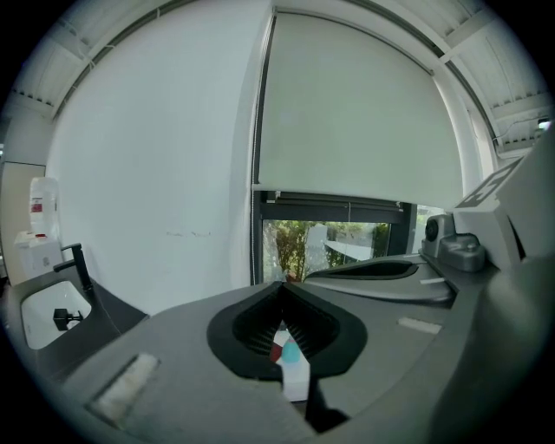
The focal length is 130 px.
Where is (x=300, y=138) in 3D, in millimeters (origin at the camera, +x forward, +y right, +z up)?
(390, 76, 273)

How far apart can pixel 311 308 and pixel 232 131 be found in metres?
0.295

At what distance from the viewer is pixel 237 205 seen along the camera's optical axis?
304 mm

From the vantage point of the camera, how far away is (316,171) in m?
0.403

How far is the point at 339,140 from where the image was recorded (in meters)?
0.395

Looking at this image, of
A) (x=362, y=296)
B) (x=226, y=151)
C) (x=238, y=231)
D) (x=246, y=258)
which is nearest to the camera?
(x=362, y=296)

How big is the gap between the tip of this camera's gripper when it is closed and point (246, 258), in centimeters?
35.2

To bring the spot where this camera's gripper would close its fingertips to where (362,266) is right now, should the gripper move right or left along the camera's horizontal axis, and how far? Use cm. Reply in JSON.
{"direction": "right", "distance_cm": 6.3}

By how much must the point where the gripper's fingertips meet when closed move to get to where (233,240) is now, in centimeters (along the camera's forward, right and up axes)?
(17.7, -10.8, 0.7)

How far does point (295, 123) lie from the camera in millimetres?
384

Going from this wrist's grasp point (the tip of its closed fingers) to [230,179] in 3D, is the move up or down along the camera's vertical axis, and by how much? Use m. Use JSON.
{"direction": "up", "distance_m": 0.133}

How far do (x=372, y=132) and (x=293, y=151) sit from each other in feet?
1.147

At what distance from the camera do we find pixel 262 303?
0.249 feet

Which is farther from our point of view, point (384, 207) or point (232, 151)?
point (384, 207)

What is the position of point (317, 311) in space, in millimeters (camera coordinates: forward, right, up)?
(65, 23, -53)

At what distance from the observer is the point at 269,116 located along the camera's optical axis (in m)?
0.378

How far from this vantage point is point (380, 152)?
1.322ft

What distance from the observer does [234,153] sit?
0.248 m

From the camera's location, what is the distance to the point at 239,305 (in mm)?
67

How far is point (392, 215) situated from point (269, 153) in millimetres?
641

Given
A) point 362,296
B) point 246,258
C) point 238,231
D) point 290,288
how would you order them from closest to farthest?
point 362,296 < point 290,288 < point 238,231 < point 246,258

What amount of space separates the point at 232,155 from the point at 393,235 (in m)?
0.837

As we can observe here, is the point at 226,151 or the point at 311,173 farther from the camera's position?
the point at 311,173

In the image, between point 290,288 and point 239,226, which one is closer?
point 290,288

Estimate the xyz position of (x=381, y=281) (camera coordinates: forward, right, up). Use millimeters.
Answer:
(69, 70, -41)

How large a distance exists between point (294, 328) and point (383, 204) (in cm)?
66.8

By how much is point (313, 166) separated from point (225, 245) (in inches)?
13.84
